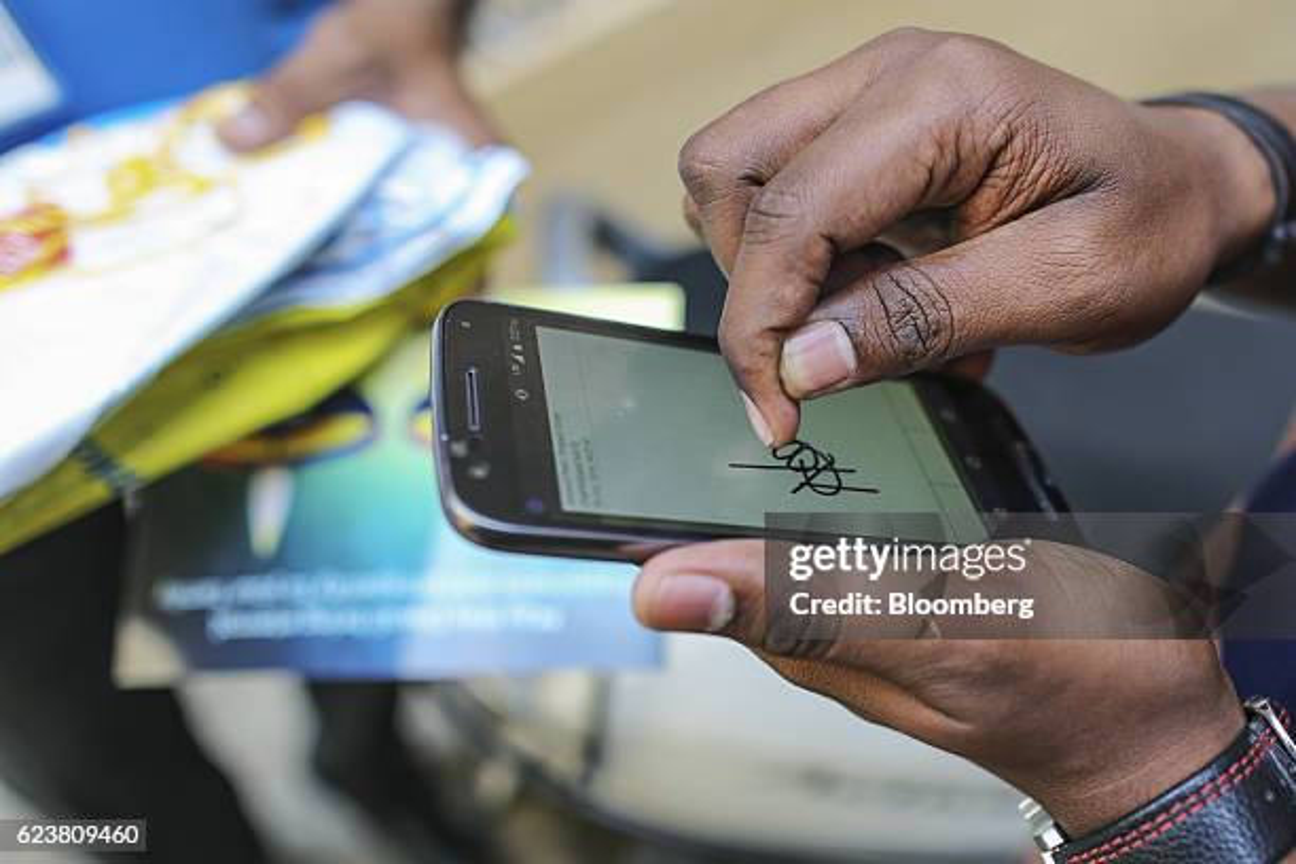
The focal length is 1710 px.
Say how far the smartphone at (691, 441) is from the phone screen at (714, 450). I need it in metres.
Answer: approximately 0.006 metres
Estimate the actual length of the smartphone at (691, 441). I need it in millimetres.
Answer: approximately 129 millimetres
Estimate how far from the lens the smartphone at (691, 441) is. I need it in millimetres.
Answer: approximately 363 millimetres
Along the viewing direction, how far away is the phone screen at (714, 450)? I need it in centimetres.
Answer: approximately 36.1 centimetres
